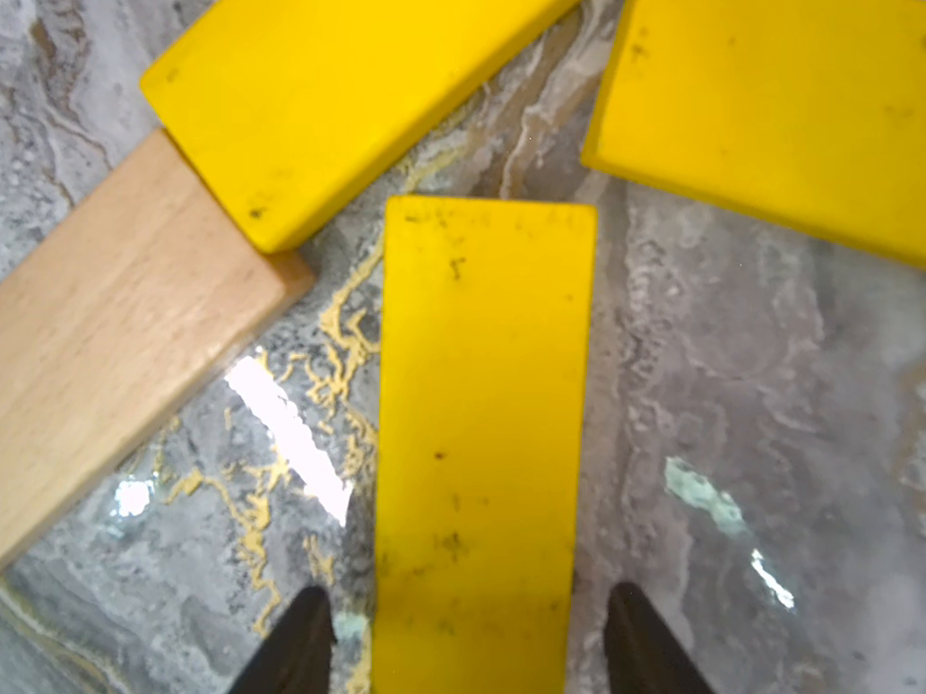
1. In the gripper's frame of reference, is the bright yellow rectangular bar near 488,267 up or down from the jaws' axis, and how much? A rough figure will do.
You need 0.05 m up.
